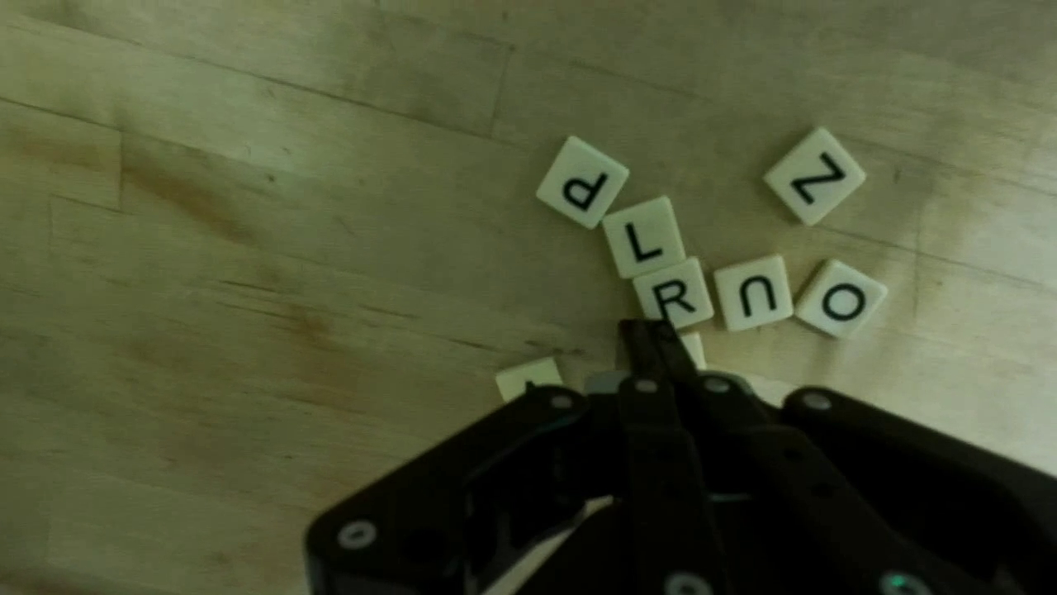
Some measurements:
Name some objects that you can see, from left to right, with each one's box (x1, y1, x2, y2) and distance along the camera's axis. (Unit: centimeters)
white letter tile: [537, 136, 629, 229]; 16.1 cm
white letter tile: [603, 197, 685, 279]; 16.5 cm
white letter tile: [633, 258, 714, 329]; 17.0 cm
white letter tile: [715, 255, 794, 331]; 16.9 cm
white letter tile: [765, 128, 866, 226]; 15.7 cm
white letter tile: [796, 259, 888, 338]; 16.8 cm

